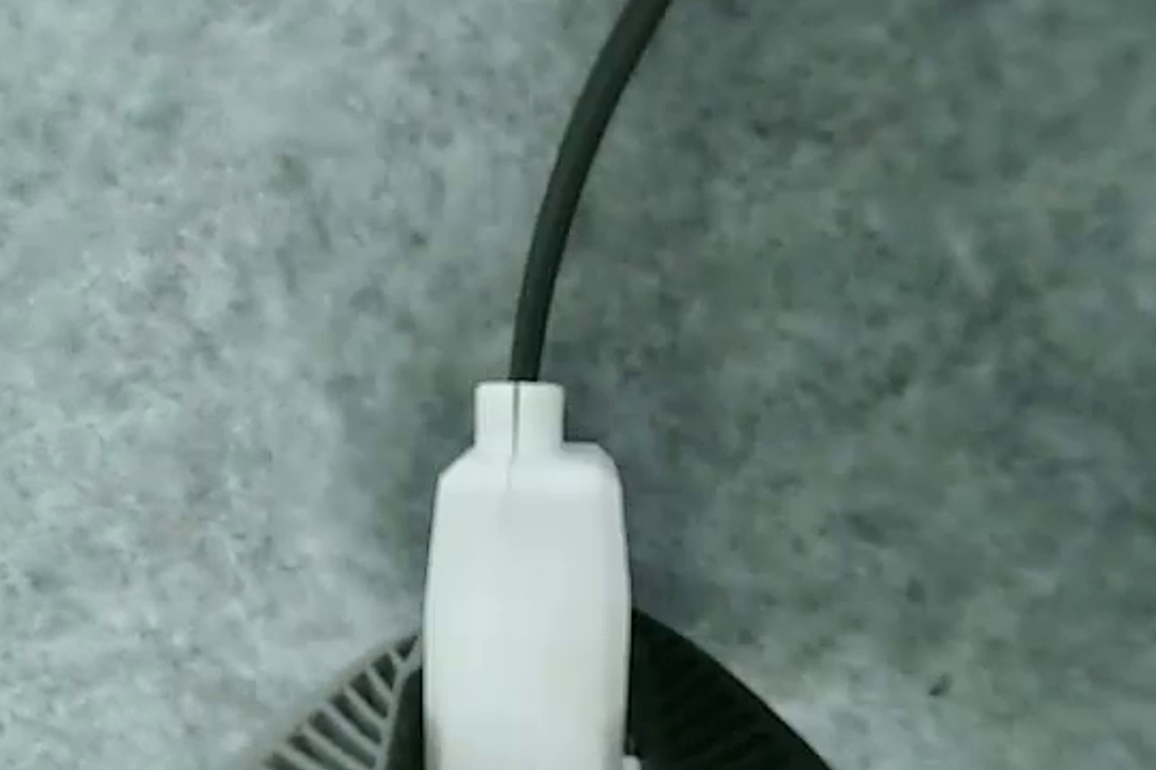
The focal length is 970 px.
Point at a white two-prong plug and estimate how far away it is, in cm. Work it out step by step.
Pixel: (527, 670)
Endpoints: (422, 648), (627, 652)
Apparent span = √((627 - 422)² + (652 - 648)²) = 205 px
Actual span ≈ 2.1 cm
Depth = focal length × actual span / apparent span = 970 × 2.1 / 205 = 9.9 cm
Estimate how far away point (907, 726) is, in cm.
11.7
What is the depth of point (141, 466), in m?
0.12
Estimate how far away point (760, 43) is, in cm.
10.2
